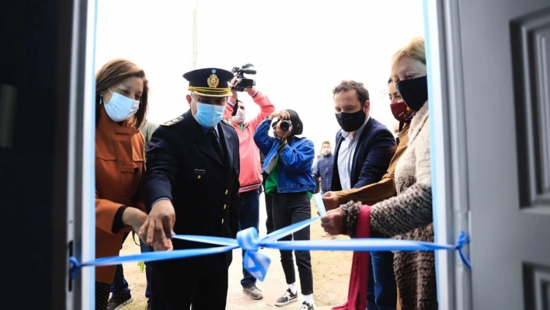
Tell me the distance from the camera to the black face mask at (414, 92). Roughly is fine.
5 feet
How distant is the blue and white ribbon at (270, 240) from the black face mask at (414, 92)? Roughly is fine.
3 feet
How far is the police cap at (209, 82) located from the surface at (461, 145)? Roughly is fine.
4 feet
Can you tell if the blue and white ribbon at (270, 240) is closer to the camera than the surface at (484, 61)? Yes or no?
no
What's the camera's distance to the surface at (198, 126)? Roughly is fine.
7 feet
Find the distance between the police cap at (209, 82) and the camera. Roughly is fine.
7 feet
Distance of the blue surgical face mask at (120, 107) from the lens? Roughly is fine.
6 feet
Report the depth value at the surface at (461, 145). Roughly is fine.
4 feet
